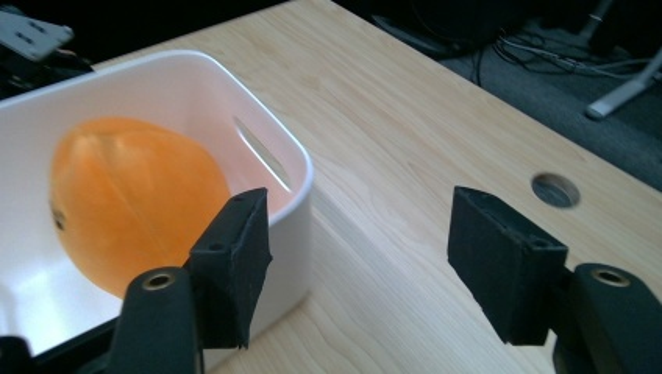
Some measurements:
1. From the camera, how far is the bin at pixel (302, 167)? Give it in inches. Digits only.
7
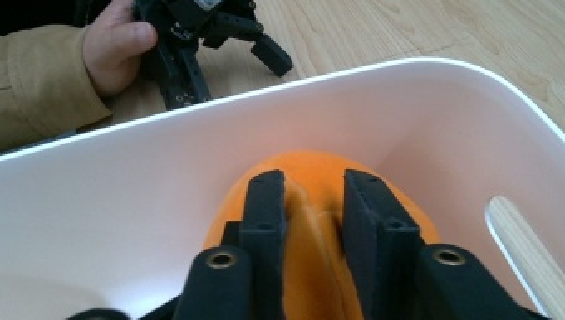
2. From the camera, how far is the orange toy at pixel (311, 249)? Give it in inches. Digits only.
4
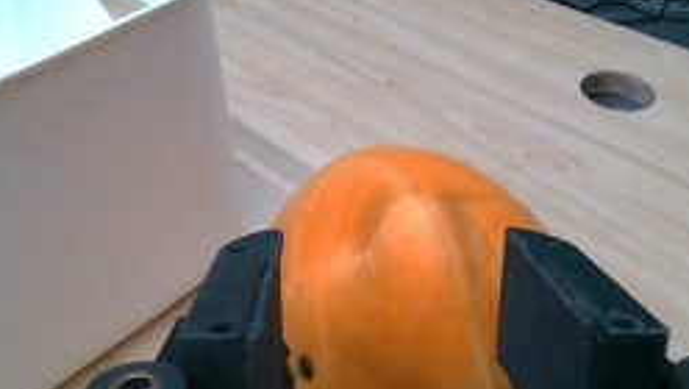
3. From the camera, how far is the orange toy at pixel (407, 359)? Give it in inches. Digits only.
4
